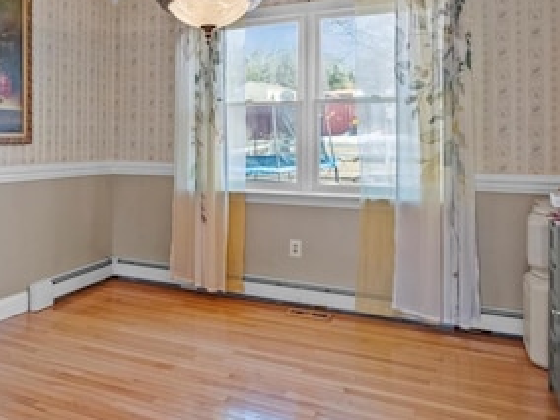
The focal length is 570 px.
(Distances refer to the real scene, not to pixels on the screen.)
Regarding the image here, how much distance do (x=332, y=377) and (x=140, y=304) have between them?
1581mm

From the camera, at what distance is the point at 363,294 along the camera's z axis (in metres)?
4.14

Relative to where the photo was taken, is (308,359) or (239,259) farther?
(239,259)

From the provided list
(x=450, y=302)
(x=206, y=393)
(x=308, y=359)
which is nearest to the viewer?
(x=206, y=393)

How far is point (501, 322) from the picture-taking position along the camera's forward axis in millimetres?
3959

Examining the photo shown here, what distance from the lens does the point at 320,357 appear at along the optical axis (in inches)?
133

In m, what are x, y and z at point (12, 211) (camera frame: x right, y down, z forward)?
(-1.79, 0.03, 3.58)

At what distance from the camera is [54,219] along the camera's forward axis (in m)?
4.00

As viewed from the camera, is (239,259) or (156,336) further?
(239,259)

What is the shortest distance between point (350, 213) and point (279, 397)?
1644 millimetres

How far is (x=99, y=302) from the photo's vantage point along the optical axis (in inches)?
160

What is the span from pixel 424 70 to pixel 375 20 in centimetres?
48

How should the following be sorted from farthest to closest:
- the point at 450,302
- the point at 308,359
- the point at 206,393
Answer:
1. the point at 450,302
2. the point at 308,359
3. the point at 206,393

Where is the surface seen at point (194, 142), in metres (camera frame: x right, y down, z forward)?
(-0.67, -0.51, 4.32)

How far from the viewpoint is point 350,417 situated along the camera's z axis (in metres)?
2.73

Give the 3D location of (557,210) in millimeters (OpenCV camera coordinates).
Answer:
(1287, -21, 3170)

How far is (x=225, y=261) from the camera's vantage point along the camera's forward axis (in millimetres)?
4385

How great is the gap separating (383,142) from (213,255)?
144cm

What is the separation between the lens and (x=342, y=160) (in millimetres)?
4180

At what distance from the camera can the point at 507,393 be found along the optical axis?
3135 millimetres

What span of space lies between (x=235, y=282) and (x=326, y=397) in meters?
1.64

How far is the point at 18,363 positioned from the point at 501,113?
126 inches
